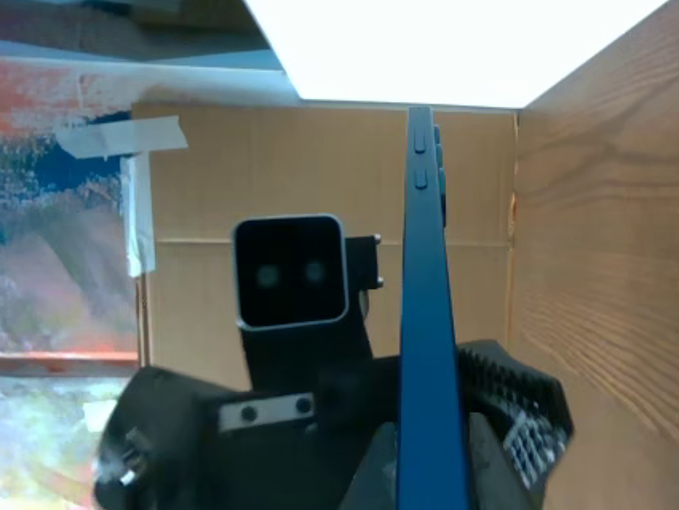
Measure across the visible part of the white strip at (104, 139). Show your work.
Real span ≈ 18.6 cm
Endpoints: (59, 144), (181, 131)
Span in the image = √((181 - 59)² + (144 - 131)²) = 123 px
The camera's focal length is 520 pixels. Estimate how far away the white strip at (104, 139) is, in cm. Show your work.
Depth = focal length · real span / span in the image = 520 · 18.6 / 123 = 78.6 cm
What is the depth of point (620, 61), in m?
0.496
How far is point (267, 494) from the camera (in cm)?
17.5
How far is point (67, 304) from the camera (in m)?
0.814
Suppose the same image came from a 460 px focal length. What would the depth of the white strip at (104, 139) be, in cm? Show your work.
Depth = focal length · real span / span in the image = 460 · 18.6 / 123 = 69.6 cm
